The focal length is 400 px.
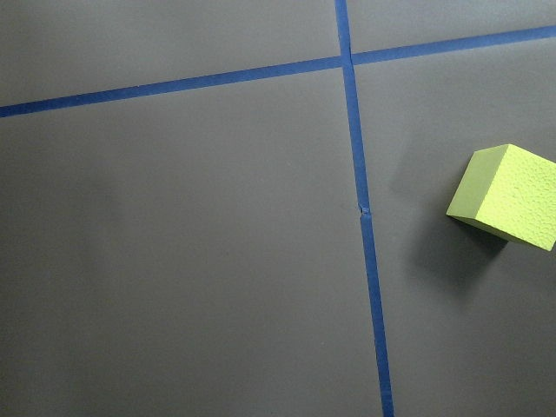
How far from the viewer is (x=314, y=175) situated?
1.180 ft

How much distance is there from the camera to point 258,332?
369mm

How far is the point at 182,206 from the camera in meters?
0.369

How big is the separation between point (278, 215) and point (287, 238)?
0.89 inches

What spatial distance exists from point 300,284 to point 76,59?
0.290 meters

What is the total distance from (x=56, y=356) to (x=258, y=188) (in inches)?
9.88

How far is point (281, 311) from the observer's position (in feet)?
1.202

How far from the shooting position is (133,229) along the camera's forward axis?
373mm

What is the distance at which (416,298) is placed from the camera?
35.8 centimetres

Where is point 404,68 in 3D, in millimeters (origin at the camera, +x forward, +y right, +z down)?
(350, 109, -124)

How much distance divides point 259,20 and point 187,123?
0.366ft

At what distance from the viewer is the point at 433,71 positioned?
349 mm

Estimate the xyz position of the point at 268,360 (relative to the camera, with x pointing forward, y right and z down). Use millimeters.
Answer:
(369, -9, 137)

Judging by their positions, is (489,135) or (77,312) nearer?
(489,135)

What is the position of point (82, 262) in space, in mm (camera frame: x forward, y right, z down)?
(378, -183, 49)

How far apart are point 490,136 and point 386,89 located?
9.8 cm

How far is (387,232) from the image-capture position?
0.357 m

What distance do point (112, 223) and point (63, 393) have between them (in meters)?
0.170

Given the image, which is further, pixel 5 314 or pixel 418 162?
pixel 5 314

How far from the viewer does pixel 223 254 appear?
36.8cm

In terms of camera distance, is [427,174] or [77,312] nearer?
[427,174]
